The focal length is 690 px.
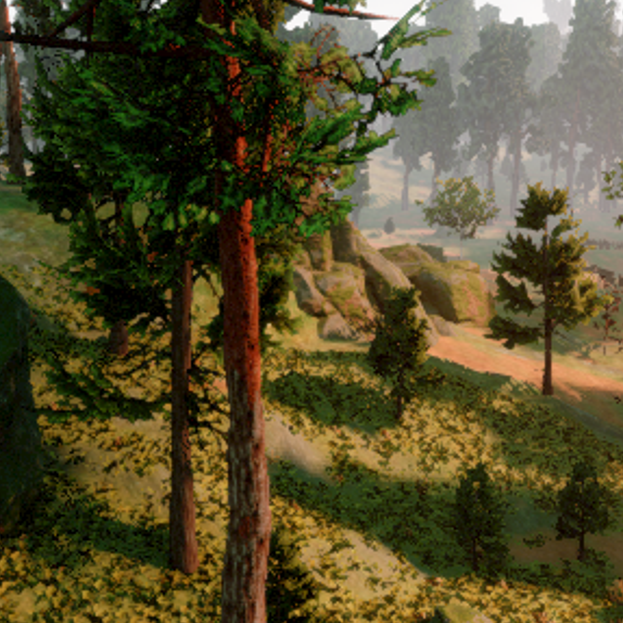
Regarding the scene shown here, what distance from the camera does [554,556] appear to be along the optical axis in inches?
1088

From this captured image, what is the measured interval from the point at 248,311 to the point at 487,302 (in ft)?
158

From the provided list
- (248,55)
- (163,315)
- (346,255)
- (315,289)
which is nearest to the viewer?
(248,55)

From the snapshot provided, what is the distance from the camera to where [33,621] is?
15449 mm

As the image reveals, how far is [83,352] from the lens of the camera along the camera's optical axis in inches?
1121

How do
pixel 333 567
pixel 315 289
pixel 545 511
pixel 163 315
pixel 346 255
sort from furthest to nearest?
1. pixel 346 255
2. pixel 315 289
3. pixel 545 511
4. pixel 333 567
5. pixel 163 315

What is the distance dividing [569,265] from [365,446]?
47.5 ft

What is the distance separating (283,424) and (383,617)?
9694 millimetres

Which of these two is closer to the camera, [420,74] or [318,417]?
[420,74]

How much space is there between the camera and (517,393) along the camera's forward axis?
40.1m

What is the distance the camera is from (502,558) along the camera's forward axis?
2672cm

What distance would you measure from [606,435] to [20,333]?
30.7 meters

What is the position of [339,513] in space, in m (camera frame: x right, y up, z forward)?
(0.80, -7.02, 25.56)

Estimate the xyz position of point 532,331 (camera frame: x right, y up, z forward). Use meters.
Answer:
(11.40, -0.85, 38.94)

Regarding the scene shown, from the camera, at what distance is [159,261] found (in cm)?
1736

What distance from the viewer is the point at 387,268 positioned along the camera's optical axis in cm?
4885

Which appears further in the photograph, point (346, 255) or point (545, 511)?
point (346, 255)

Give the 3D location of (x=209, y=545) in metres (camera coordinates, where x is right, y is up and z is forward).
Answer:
(-3.06, -6.66, 20.34)

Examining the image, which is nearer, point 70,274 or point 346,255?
point 70,274

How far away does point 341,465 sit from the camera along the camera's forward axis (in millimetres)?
28492

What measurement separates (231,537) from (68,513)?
29.2 ft

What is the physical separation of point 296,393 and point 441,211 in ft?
161

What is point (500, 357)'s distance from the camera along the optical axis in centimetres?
4828
